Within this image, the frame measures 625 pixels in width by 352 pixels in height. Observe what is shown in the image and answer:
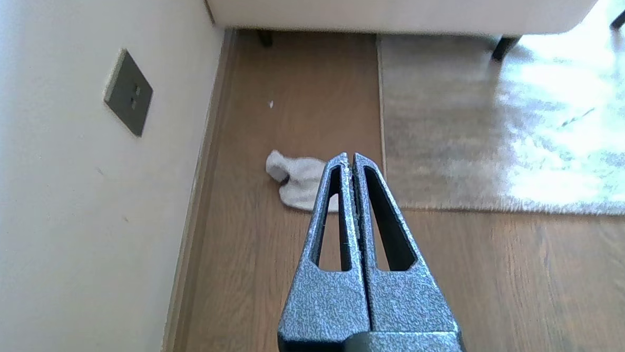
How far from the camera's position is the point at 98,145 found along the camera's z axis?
0.40 m

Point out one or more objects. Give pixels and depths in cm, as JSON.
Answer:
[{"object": "cloth", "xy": [296, 179], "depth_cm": 72.7}]

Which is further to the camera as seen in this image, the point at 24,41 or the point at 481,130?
the point at 481,130

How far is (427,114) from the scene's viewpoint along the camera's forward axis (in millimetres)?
866

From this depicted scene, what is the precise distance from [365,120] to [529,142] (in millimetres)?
405

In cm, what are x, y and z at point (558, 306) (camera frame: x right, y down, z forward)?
(50.2, 26.6, 67.7)

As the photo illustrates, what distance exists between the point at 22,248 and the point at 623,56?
4.440 feet

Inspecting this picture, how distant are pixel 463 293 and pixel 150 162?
63.6 cm

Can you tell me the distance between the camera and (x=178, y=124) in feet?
2.06

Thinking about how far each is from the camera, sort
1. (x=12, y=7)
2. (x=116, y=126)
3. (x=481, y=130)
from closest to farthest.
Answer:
(x=12, y=7) < (x=116, y=126) < (x=481, y=130)

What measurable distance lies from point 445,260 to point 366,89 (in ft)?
1.53

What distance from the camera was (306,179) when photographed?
0.74 meters

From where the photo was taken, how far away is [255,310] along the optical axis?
67.7 cm

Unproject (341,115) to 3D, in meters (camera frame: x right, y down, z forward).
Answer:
(0.072, -0.150, 0.873)

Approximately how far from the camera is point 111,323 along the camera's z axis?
1.449 feet

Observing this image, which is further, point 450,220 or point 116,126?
point 450,220

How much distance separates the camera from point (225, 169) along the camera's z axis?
808 millimetres

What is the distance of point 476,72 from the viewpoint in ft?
3.03
